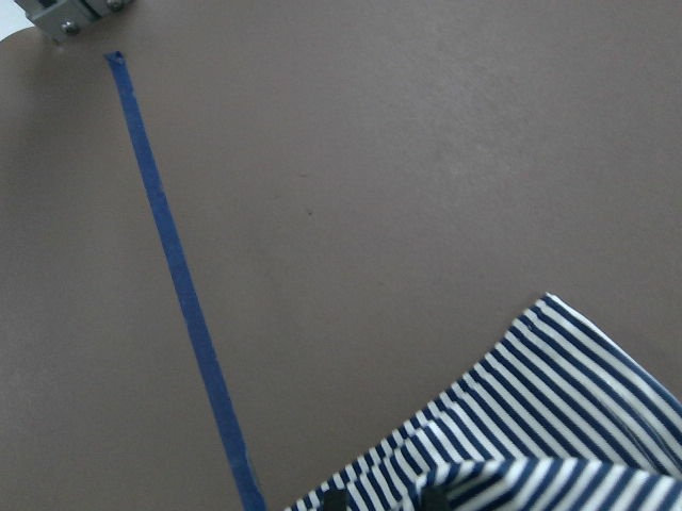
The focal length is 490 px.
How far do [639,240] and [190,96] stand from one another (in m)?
0.243

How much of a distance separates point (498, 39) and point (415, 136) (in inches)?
2.65

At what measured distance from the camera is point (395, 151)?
0.246 metres

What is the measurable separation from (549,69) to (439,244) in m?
0.104

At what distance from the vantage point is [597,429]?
0.185 m

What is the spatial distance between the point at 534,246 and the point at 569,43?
10.8 centimetres

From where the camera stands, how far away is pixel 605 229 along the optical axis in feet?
0.693

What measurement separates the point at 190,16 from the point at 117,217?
0.135m

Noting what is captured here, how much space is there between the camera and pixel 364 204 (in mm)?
240

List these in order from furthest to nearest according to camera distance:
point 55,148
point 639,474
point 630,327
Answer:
point 55,148 → point 630,327 → point 639,474

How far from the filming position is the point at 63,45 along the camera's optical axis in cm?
32.1

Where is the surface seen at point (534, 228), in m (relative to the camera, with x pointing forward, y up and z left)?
(0.218, 0.011, -0.085)

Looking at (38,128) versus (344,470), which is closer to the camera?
(344,470)

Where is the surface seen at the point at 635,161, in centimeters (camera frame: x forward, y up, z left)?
(21.7, 4.1, -13.0)

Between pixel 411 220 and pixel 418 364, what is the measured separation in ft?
0.218

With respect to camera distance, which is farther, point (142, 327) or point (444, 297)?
point (142, 327)

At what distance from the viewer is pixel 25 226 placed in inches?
11.18

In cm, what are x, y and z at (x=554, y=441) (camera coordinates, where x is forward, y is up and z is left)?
(18.6, -7.1, -8.0)

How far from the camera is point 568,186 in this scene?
221mm

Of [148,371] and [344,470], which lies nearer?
[344,470]

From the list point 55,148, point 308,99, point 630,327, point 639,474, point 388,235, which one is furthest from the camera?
point 55,148

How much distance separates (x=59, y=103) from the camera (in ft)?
1.009

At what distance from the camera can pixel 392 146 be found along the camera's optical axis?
9.71 inches
